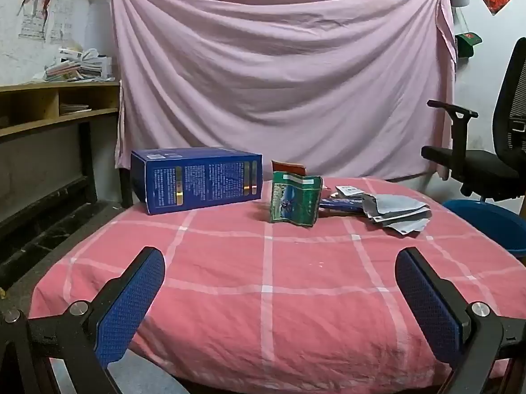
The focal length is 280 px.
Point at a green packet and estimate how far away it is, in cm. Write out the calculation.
Location: (294, 194)
Opposite edges: (271, 196), (319, 202)
Size in pixels = sqrt((319 - 271)^2 + (202 - 196)^2) = 48 px
Physical size: about 6.1 cm
Distance from the camera = focal length * physical size / size in pixels = 280 * 6.1 / 48 = 35.6 cm
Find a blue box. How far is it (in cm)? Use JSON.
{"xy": [177, 178], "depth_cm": 35.0}
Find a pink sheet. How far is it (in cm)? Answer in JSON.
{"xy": [284, 310], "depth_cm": 19.8}
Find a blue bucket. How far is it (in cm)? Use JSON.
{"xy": [505, 227], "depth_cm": 49.6}
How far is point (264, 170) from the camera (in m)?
1.32
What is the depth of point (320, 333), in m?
0.18
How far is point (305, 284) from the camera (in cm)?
22.9
